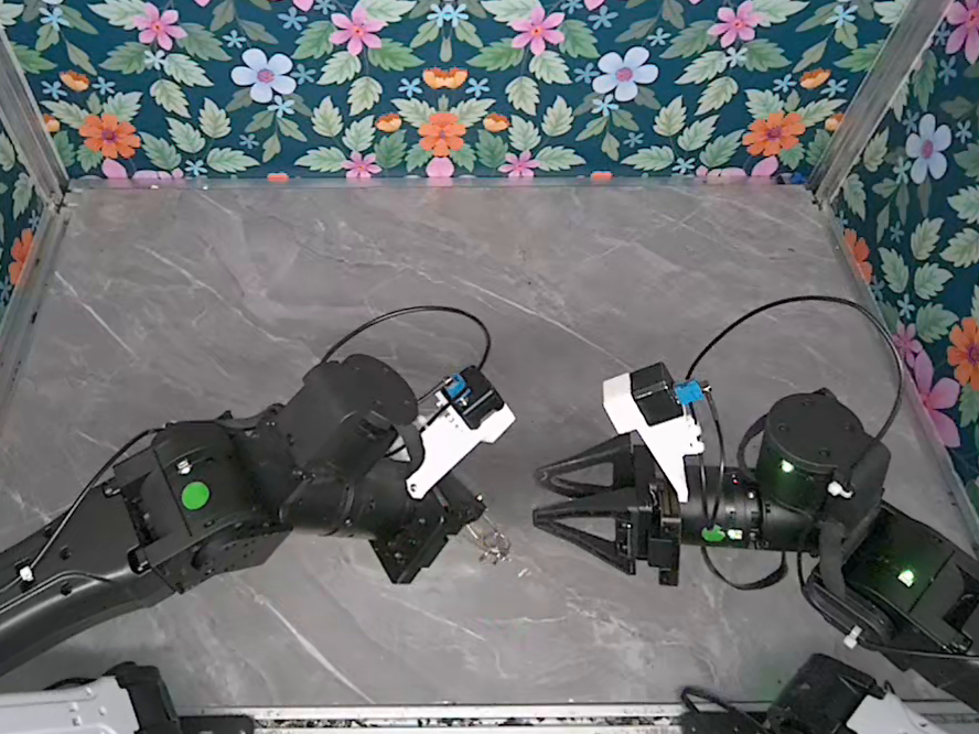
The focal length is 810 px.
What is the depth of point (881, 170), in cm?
114.1
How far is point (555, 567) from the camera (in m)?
0.868
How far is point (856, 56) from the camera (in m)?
1.096
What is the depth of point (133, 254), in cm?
115.5
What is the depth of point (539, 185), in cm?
124.5
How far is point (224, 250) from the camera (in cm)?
115.9
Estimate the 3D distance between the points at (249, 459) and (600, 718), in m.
0.523
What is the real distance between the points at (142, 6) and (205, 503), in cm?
77.6
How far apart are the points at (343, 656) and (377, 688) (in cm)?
4.6
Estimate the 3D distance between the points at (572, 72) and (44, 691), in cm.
92.9
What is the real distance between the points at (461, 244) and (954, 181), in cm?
62.3
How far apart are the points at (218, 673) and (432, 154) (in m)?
0.749
